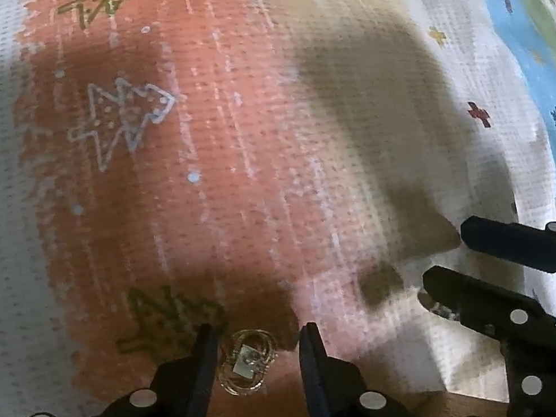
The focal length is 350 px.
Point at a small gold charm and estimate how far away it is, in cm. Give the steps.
Position in the image: (244, 366)
Opposite edges: (227, 352), (266, 371)
Size in pixels = √((266 − 227)² + (371 − 352)²) = 43 px
Real size ≈ 1.6 cm
Depth = focal length × real size ÷ size in pixels = 350 × 1.6 ÷ 43 = 13.0 cm
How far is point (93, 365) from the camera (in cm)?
10.8
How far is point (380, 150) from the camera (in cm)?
14.2
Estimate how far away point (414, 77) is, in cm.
15.3
